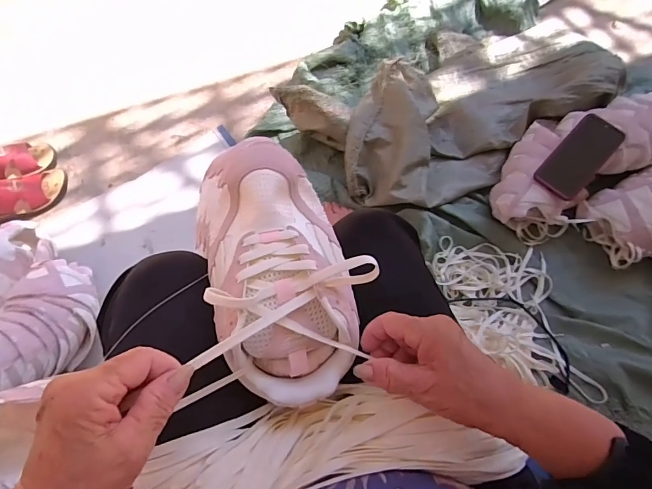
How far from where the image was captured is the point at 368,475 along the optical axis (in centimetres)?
32.0

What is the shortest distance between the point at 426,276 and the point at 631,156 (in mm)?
641

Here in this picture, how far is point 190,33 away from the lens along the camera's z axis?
124.4 centimetres

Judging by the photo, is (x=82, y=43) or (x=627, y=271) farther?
(x=82, y=43)

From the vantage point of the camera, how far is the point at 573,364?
2.506ft

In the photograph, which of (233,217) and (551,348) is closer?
(233,217)

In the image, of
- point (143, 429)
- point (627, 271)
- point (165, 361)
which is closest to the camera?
point (143, 429)

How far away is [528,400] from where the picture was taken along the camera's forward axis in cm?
26.3

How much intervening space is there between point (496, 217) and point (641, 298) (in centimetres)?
33.9

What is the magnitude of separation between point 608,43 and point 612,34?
7.6 centimetres

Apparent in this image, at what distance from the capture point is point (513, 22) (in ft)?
3.275

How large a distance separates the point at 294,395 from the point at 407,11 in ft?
3.411

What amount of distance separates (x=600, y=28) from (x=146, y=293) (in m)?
1.377

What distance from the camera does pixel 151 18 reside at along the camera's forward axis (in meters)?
1.220

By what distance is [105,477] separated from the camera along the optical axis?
20.7cm

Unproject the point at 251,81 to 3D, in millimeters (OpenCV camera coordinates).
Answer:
(-191, -420, 995)

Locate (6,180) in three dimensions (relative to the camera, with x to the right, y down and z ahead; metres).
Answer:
(-0.659, -0.134, 0.802)

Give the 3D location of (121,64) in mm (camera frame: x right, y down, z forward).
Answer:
(-677, -599, 1279)

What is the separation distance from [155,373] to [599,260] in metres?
0.900

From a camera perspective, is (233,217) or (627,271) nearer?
(233,217)

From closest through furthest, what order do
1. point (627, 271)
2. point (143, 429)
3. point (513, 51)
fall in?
point (143, 429), point (627, 271), point (513, 51)

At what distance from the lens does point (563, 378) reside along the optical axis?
0.746 metres

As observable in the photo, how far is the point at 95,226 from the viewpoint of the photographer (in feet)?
2.771
